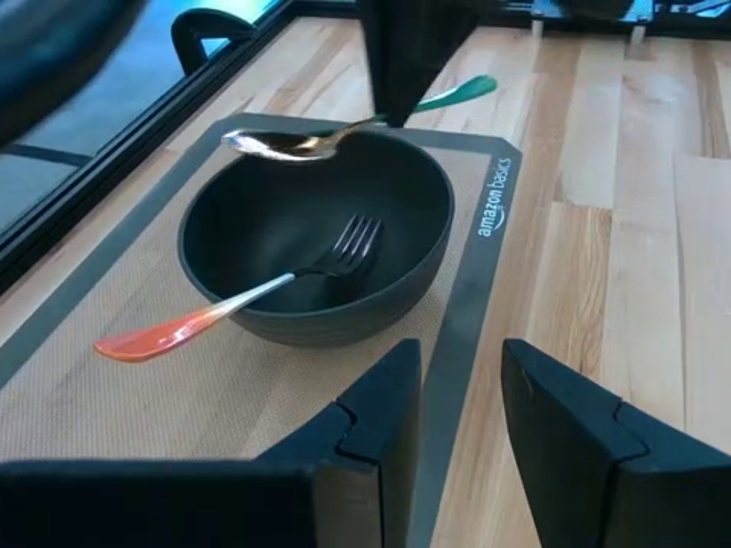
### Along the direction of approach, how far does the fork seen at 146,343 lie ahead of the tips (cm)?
roughly 6.7 cm

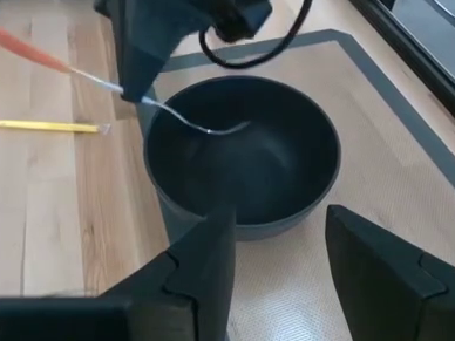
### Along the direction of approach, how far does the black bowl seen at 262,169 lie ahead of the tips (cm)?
roughly 22.3 cm

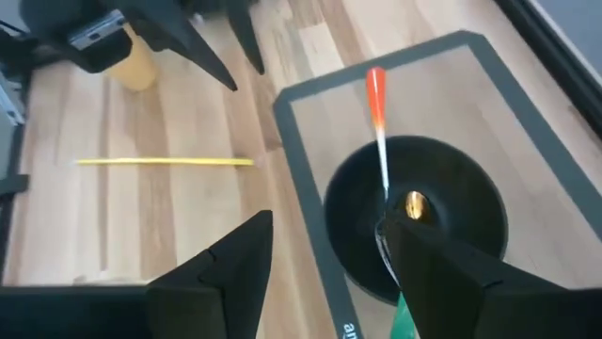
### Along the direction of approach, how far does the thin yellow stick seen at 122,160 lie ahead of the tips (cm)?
roughly 29.8 cm

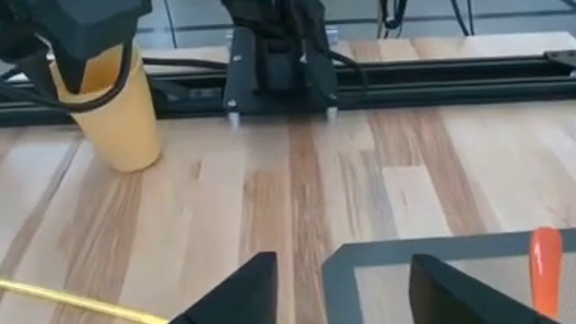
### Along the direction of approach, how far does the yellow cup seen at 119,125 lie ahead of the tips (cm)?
roughly 31.6 cm

